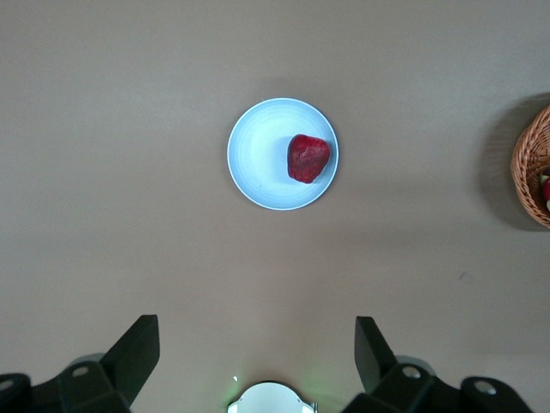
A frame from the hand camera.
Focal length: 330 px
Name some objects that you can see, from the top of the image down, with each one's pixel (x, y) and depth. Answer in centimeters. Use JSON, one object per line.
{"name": "light blue plate", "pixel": [258, 143], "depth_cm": 61.7}
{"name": "brown wicker basket", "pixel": [531, 154], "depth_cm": 56.2}
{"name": "red apple", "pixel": [308, 156], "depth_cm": 56.9}

